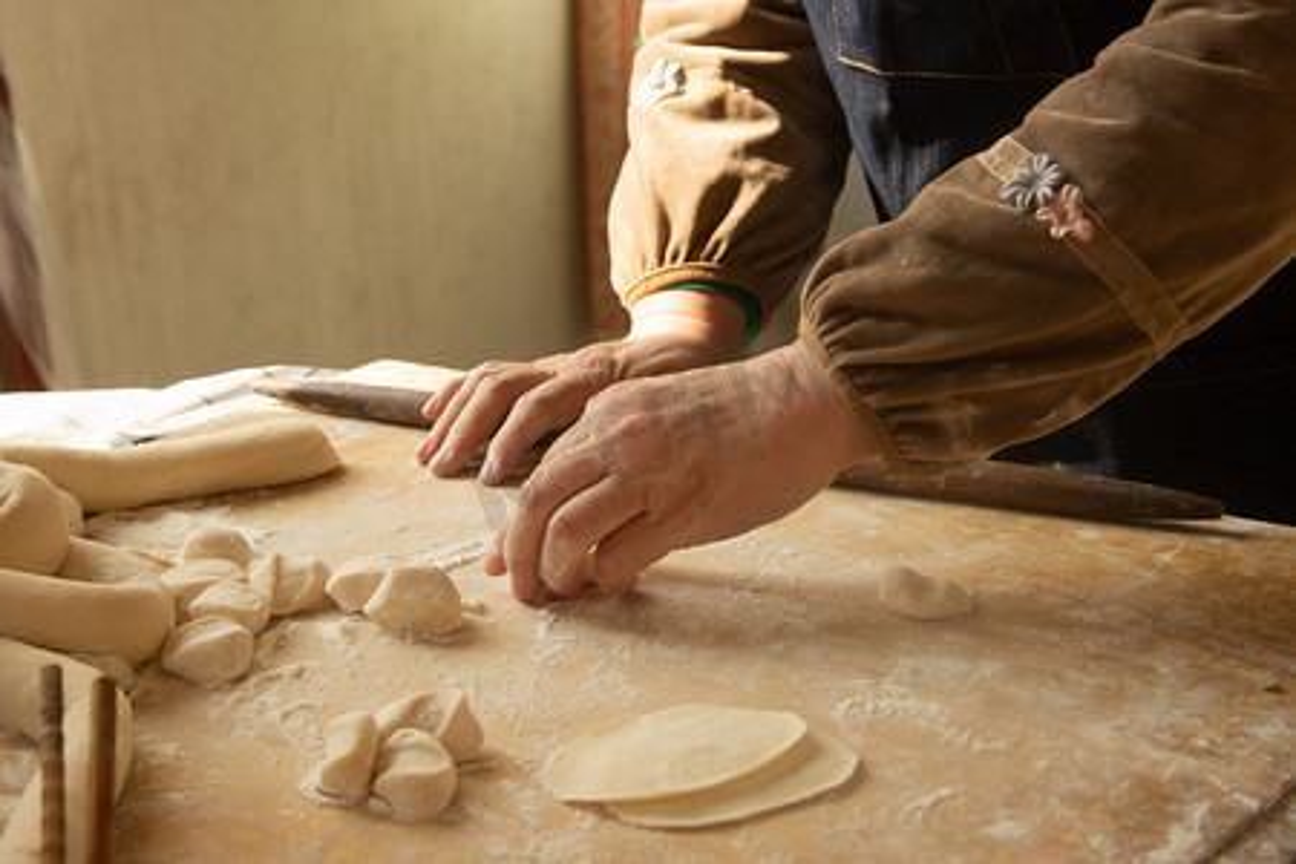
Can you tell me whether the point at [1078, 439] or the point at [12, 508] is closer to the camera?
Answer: The point at [12, 508].
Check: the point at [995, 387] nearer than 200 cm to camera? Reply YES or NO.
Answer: YES.
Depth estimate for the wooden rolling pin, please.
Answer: 104.9 cm.
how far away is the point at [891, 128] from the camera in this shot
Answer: 110.0 cm.
